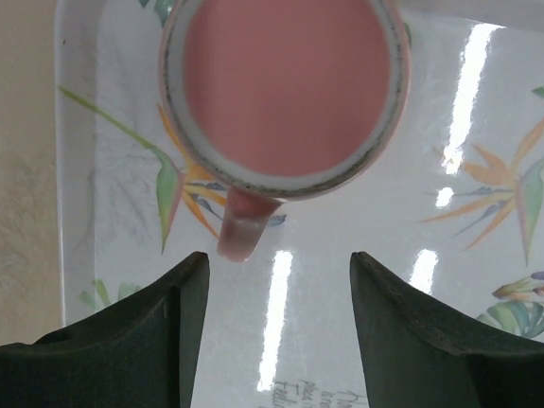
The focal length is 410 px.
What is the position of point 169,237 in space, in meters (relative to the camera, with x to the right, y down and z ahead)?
(-0.055, 0.018, 0.221)

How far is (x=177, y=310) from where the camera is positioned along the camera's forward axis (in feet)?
0.337

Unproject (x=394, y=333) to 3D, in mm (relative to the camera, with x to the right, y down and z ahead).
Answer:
(27, 29, 90)

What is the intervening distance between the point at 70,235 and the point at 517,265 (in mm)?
242

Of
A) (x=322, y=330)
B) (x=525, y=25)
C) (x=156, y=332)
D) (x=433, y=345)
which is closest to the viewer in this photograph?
(x=433, y=345)

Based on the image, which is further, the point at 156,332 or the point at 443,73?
the point at 443,73

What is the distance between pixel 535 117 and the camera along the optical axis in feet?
0.635

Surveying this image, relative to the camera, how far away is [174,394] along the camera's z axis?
10.1 centimetres

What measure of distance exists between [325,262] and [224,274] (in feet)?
0.182

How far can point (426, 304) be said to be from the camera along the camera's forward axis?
0.093 meters

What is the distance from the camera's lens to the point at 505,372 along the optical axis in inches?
1.79

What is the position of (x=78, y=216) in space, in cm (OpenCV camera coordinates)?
(-10.2, 0.7, 22.0)

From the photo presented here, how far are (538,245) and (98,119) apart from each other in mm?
236

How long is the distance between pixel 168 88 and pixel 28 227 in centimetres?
17.7

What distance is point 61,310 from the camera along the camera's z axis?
9.63 inches

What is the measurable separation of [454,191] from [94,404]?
191mm

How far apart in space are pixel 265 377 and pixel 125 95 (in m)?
0.176

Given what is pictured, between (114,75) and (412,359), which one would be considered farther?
(114,75)

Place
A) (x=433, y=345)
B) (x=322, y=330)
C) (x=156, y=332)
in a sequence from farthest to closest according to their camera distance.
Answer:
(x=322, y=330) > (x=156, y=332) > (x=433, y=345)

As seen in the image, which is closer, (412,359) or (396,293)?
(412,359)

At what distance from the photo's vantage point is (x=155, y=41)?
0.635 ft

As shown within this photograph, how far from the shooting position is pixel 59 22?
0.637 ft

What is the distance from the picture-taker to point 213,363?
0.797 feet
